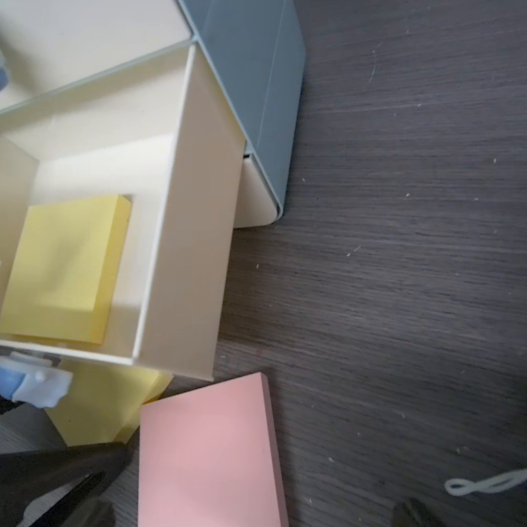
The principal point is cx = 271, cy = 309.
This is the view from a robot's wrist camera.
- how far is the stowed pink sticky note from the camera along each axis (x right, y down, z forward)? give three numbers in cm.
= -2.2, 8.9, 16.7
